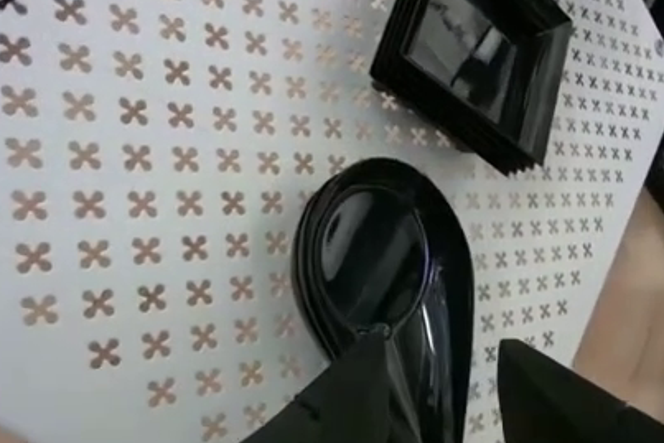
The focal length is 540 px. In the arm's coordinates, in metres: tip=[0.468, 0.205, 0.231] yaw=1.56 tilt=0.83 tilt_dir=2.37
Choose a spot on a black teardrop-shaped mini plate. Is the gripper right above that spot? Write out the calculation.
Black teardrop-shaped mini plate: pixel (379, 287)
Where the gripper would land: (322, 366)
Offset right in the picture ≈ 0.007 m
Offset up in the picture ≈ 0.021 m
Picture right, in the arm's axes = (cos(yaw), sin(yaw)) = (cos(1.56), sin(1.56)) = (0.011, 1.000)
Picture up, in the arm's axes = (-sin(yaw), cos(yaw)) = (-1.000, 0.011)
Move = offset right × picture right + offset up × picture up = 0.007 × (0.011, 1.000) + 0.021 × (-1.000, 0.011) = (-0.021, 0.007) m
New position = tip + move = (0.468, 0.205) + (-0.021, 0.007) = (0.447, 0.212) m
Length of the move = √((-0.021)² + 0.007²) = 0.022 m
Lined up (within 0.02 m)? 0.022 ≥ 0.02, so no
